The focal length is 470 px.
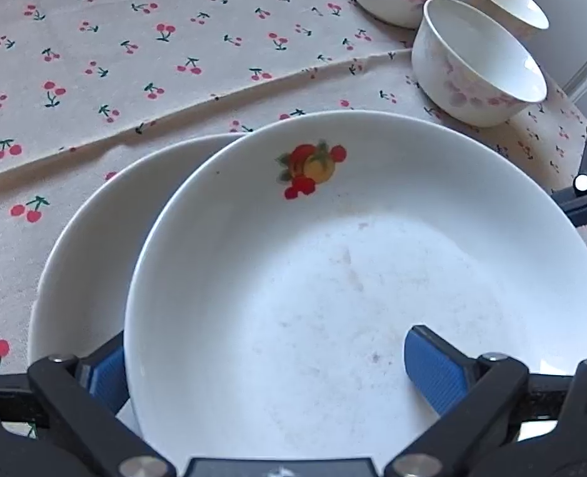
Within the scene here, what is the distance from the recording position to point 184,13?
0.910 feet

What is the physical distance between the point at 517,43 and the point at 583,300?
0.811ft

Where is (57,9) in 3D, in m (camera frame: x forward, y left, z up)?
(0.239, 0.148, 0.143)

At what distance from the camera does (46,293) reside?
137mm

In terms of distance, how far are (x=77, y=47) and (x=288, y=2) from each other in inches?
6.57

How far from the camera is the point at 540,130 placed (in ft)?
1.197

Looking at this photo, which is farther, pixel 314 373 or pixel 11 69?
pixel 11 69

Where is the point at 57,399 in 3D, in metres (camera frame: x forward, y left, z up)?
(0.078, 0.045, -0.032)

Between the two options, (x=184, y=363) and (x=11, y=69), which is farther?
(x=11, y=69)

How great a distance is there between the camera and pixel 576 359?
157 millimetres

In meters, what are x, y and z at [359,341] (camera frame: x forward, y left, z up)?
(0.165, -0.024, -0.037)

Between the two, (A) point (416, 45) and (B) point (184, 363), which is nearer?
(B) point (184, 363)

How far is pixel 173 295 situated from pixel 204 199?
0.034 meters

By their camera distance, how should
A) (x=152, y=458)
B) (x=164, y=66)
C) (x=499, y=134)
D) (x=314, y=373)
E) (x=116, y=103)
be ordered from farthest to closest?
(x=499, y=134) → (x=164, y=66) → (x=116, y=103) → (x=314, y=373) → (x=152, y=458)

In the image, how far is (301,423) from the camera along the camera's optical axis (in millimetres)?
145

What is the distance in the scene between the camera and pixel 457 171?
18.9 centimetres

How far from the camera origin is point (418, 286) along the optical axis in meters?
0.180

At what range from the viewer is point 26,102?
202 millimetres

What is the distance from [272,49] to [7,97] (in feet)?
0.552

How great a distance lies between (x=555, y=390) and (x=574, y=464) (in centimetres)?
4.1

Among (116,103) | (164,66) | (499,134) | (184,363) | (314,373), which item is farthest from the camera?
(499,134)

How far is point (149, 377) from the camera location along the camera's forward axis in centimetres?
12.1

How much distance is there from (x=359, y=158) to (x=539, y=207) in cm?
8.0
